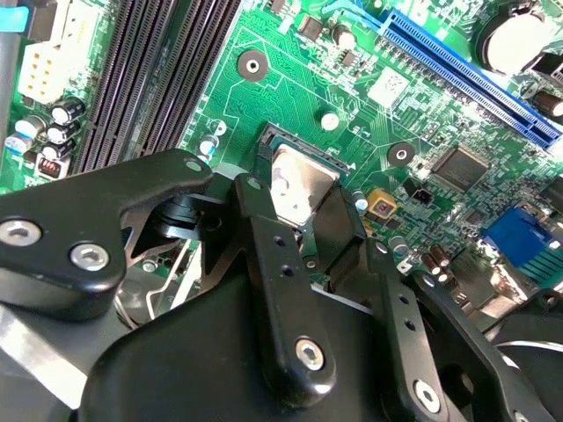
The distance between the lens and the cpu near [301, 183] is 15.6cm.
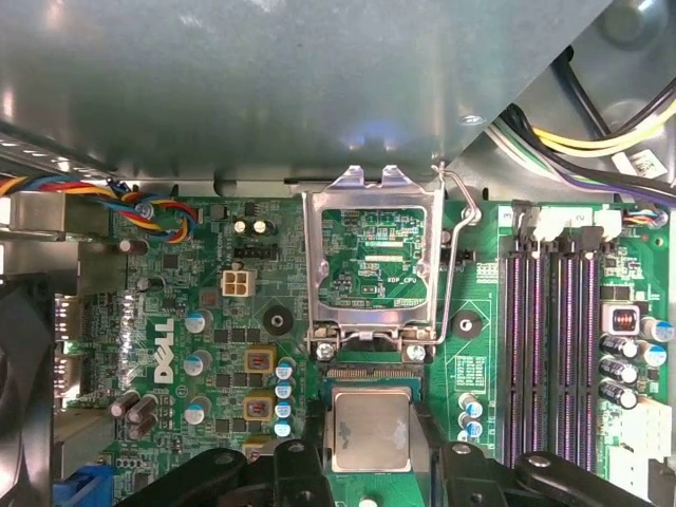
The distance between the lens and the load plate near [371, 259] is 16.5cm.
